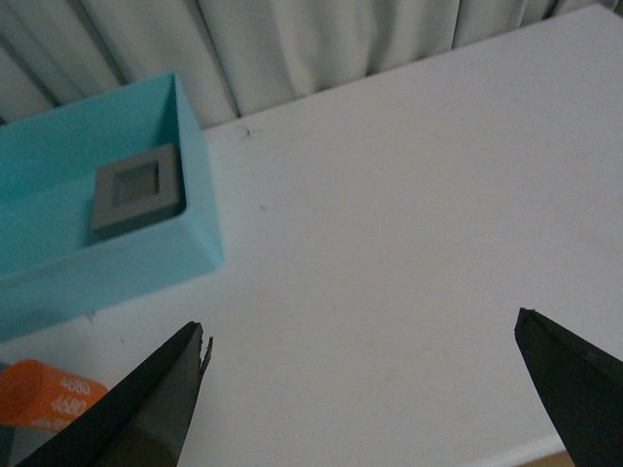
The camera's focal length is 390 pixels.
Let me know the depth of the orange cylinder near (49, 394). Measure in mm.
293 millimetres.
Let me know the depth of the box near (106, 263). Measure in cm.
34.7 centimetres.
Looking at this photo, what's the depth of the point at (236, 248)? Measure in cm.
42.9 centimetres.
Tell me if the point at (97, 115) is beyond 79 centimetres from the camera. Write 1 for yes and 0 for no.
0
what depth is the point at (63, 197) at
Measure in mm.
517 millimetres.
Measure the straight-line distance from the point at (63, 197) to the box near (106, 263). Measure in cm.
23.9 centimetres.
